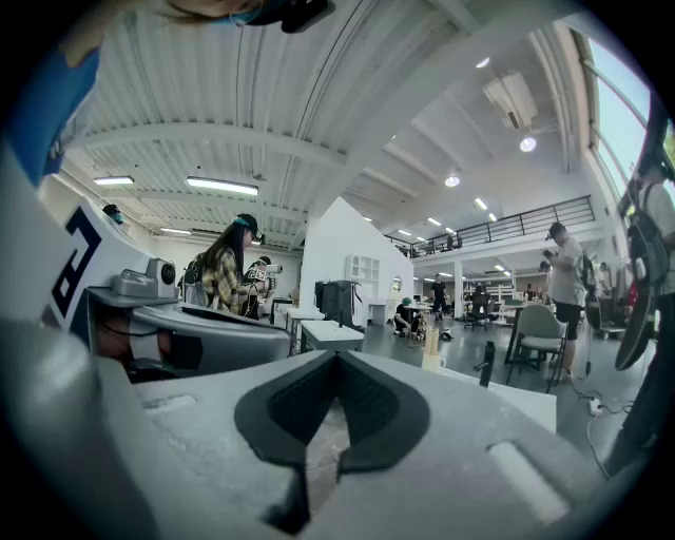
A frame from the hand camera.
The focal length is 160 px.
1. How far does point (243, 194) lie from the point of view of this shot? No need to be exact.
271 centimetres.
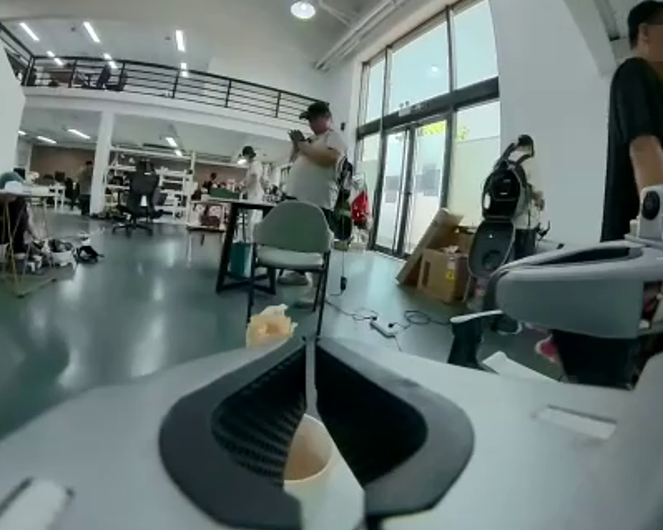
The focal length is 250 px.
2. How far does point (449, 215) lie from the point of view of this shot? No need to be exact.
250 centimetres.
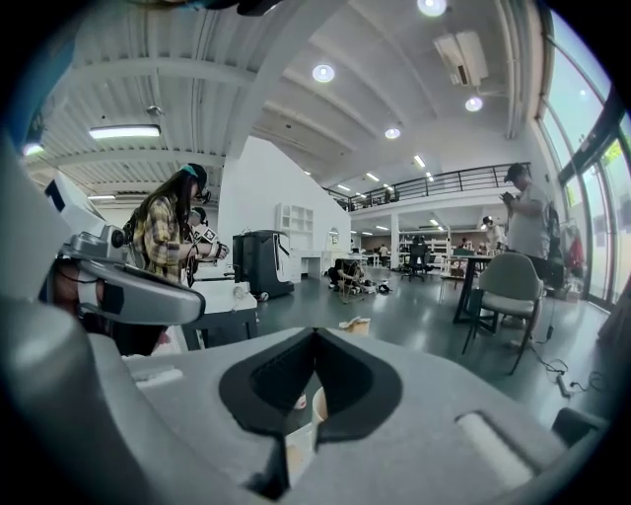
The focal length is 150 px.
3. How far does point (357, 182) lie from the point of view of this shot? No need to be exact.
882 centimetres.
